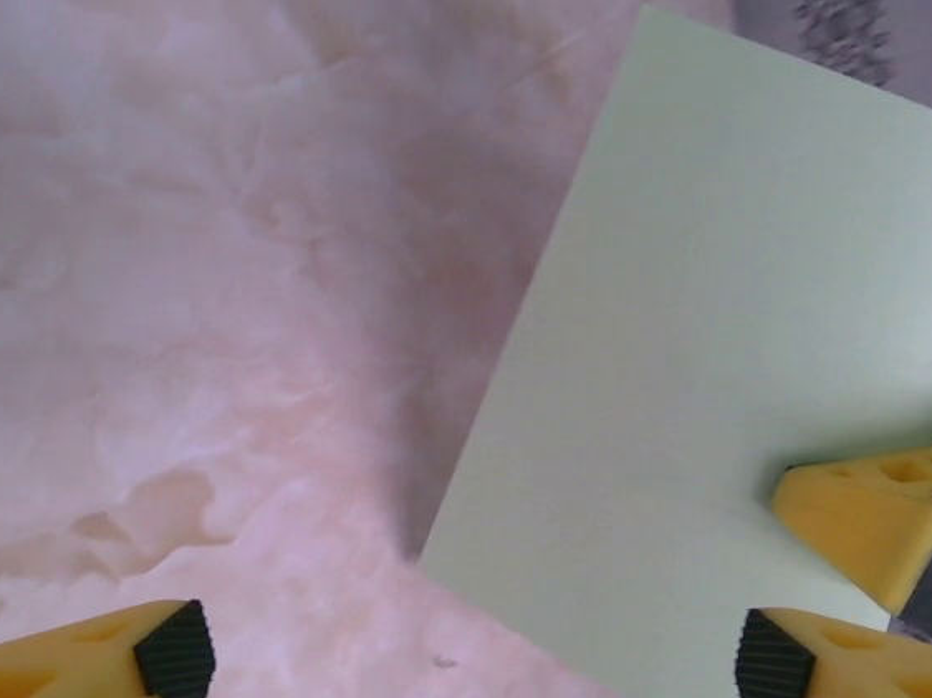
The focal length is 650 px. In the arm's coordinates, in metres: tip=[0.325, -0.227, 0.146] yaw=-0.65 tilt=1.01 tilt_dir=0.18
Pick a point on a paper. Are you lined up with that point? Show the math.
Paper: pixel (750, 303)
Where the gripper would land, going straight down: (127, 588)
Offset right in the picture ~ 0.106 m
Offset up in the picture ~ 0.080 m
Picture right, in the arm's axes = (cos(yaw), sin(yaw)) = (cos(-0.65), sin(-0.65)) = (0.796, -0.605)
Picture up, in the arm's axes = (-sin(yaw), cos(yaw)) = (0.605, 0.796)
Move = offset right * picture right + offset up * picture up = 0.106 * (0.796, -0.605) + 0.080 * (0.605, 0.796) = (0.133, 0.000) m
New position = tip + move = (0.325, -0.227) + (0.133, 0.000) = (0.458, -0.227) m
Distance to move = sqrt(0.133**2 + 0.000**2) = 0.133 m
Lined up (within 0.02 m)? 0.133 >= 0.02, so no
